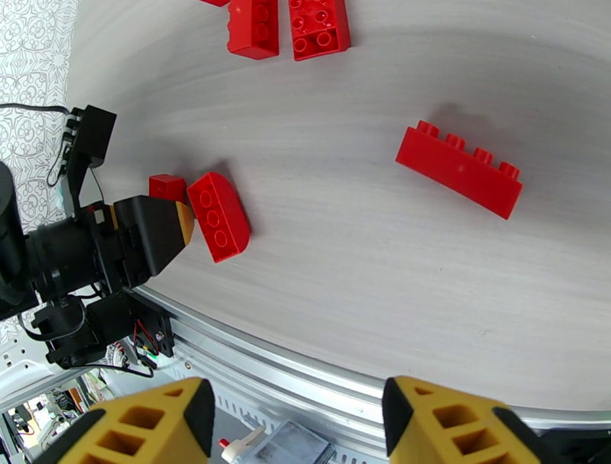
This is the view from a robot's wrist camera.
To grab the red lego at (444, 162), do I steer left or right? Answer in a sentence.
To center on the red lego at (444, 162), the arm must translate right.
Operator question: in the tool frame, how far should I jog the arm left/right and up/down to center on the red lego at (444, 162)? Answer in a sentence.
The sideways and vertical offset from the gripper's axis to the red lego at (444, 162) is 6.4 cm to the right and 5.3 cm up.
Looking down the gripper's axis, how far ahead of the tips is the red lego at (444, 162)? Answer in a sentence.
Along the gripper's pointing direction, the red lego at (444, 162) lies ahead of the fingertips by 7.9 cm.
